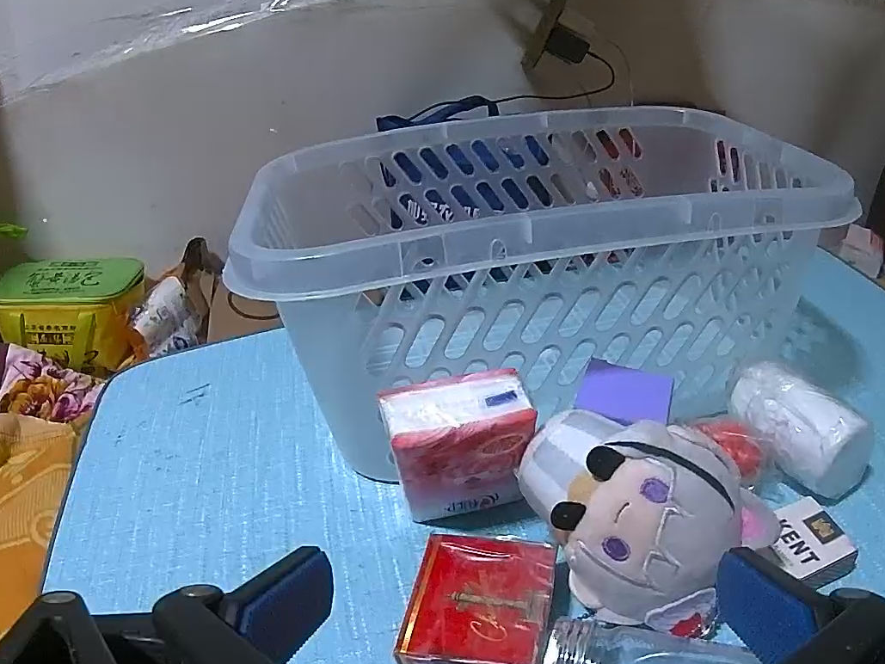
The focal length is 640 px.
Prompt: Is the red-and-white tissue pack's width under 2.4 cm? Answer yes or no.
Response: No.

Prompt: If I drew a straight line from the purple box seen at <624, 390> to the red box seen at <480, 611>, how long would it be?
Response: Estimated: 10.8 cm.

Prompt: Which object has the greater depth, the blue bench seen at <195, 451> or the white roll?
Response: My answer is the blue bench.

